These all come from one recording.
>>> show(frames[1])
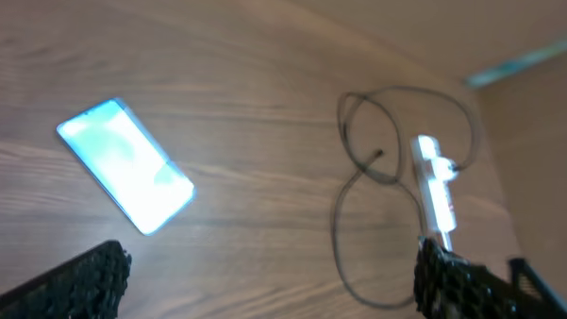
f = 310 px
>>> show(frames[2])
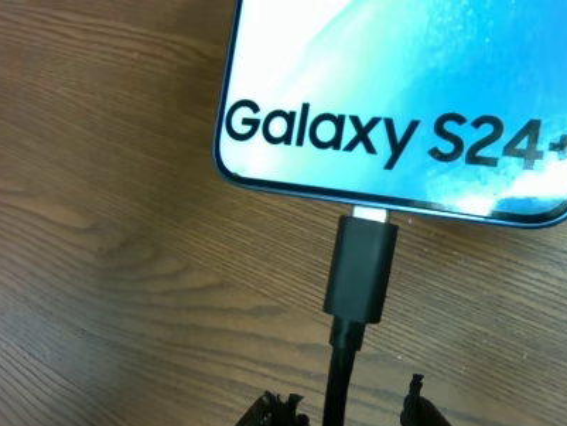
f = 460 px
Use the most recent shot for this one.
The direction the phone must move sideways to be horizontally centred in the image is left.
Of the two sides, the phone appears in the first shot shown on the left.
